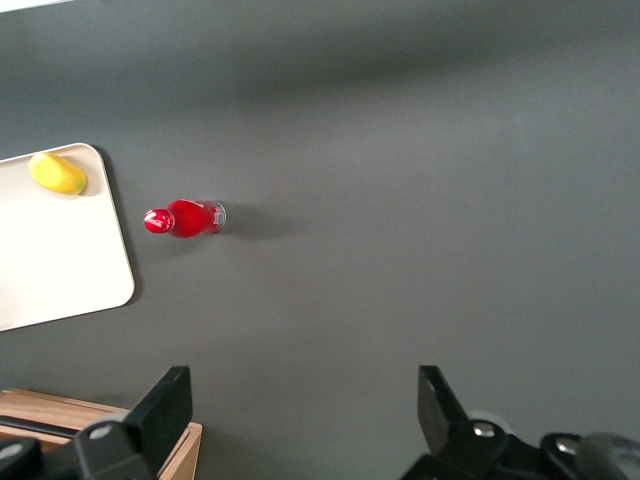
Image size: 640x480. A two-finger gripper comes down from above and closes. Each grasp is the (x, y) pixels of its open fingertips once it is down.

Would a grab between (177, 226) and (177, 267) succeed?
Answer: No

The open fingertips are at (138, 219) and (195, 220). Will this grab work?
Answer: Yes

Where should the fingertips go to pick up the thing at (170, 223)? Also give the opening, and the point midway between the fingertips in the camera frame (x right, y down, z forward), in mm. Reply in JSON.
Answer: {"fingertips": [[164, 200], [169, 239]], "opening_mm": 48, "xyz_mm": [-192, -25, 467]}

